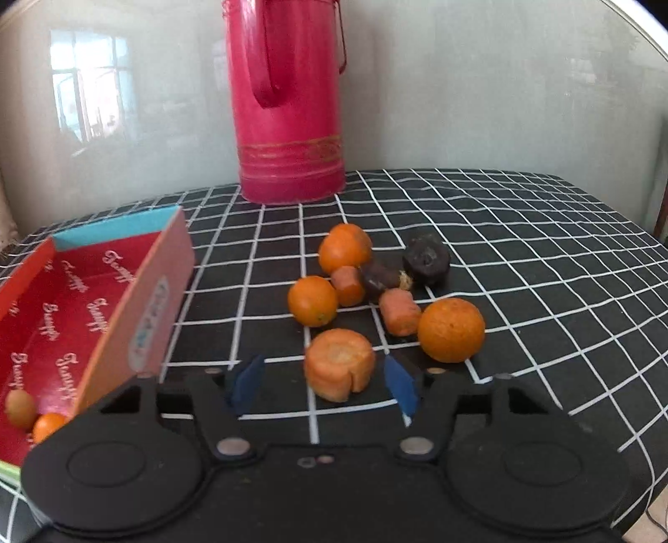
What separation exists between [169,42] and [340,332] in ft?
1.686

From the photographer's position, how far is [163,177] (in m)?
0.458

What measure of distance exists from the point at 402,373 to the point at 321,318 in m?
0.088

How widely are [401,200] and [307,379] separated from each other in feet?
0.920

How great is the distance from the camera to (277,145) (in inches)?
13.16

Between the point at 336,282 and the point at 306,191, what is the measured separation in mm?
195

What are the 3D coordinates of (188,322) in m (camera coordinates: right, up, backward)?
(-0.099, -0.028, -0.205)

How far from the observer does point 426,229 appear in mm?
303

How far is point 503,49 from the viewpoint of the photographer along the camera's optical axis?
37.7cm

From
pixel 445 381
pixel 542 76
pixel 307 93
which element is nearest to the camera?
pixel 445 381

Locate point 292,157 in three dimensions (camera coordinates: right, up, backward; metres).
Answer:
(-0.041, 0.149, -0.343)

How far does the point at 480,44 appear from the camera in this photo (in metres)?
0.376

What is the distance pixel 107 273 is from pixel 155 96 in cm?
32.6

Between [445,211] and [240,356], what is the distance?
0.916 ft

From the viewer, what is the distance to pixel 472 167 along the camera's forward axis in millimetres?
510

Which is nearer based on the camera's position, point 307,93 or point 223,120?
point 307,93

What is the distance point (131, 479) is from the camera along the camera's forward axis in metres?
0.042

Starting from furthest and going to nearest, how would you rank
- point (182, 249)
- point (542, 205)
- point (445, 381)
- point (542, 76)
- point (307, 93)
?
point (542, 76) > point (542, 205) > point (307, 93) > point (182, 249) > point (445, 381)

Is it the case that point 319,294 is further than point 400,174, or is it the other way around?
point 400,174

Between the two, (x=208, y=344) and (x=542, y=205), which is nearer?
(x=208, y=344)

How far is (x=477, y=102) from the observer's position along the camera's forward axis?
0.441 m

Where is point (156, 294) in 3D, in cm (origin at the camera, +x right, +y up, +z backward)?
(-10.7, -0.7, -17.3)

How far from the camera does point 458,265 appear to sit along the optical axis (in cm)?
24.7
